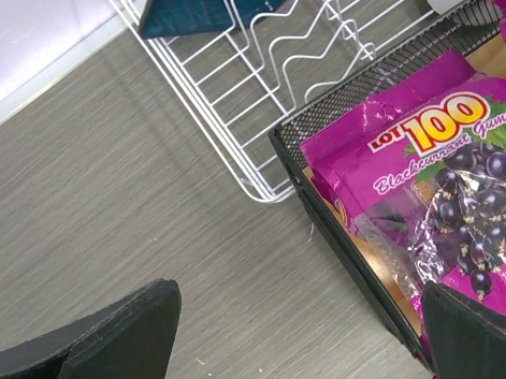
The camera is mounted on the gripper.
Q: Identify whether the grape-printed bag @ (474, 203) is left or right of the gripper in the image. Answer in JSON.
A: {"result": "right"}
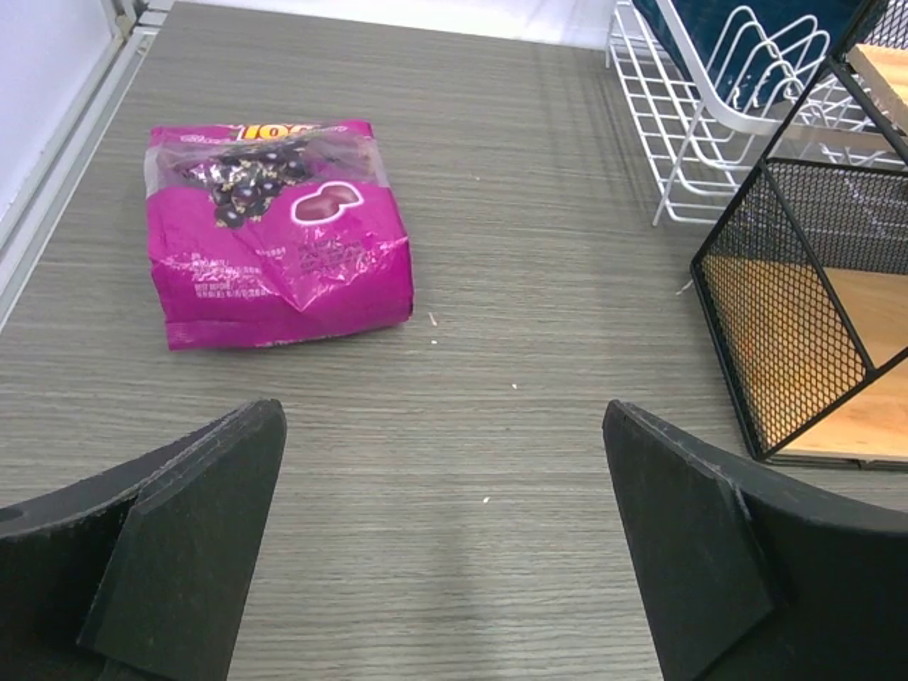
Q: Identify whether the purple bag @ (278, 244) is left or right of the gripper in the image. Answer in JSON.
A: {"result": "left"}
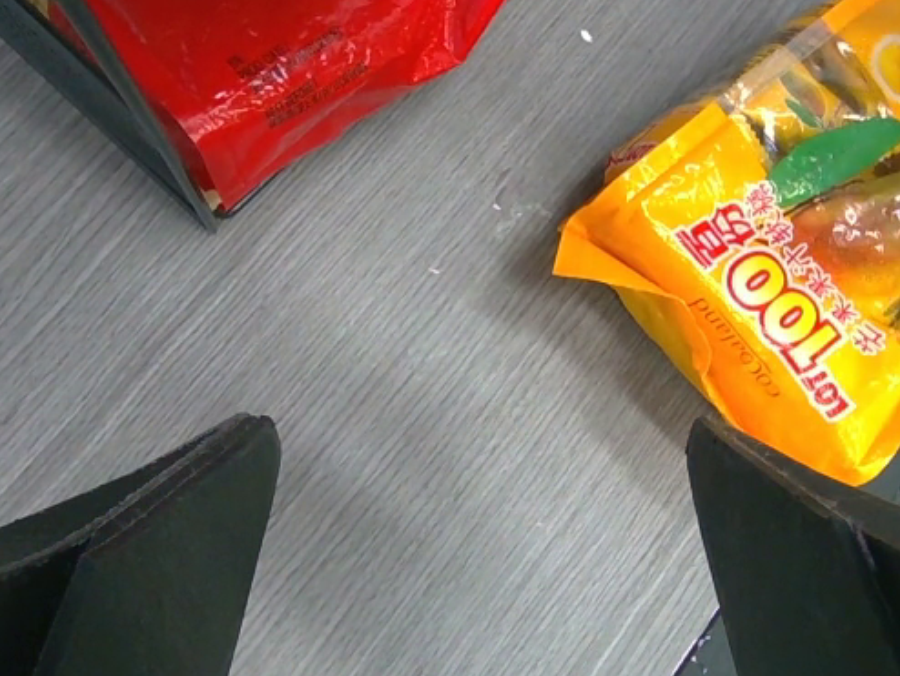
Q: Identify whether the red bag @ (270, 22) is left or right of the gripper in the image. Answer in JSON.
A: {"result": "left"}
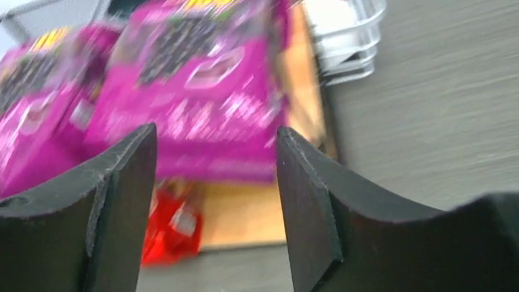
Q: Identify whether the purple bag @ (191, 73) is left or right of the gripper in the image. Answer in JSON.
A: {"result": "left"}
